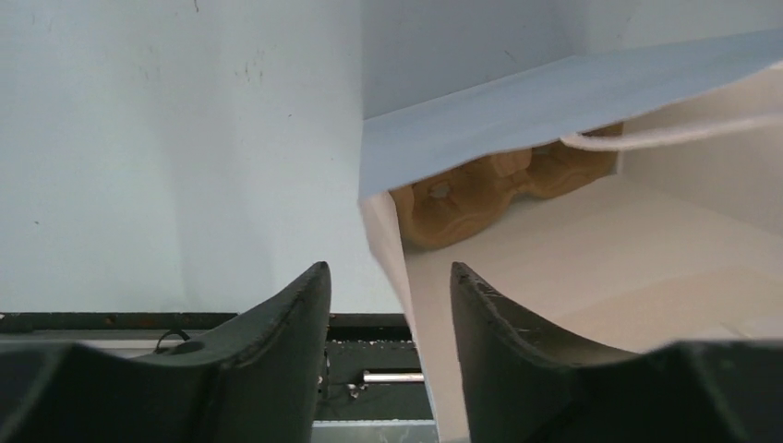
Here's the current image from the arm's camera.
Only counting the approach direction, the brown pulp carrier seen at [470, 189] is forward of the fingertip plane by 162 millimeters.
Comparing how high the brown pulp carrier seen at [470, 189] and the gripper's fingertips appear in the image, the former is higher.
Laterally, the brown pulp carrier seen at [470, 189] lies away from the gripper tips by 69 millimeters to the right.
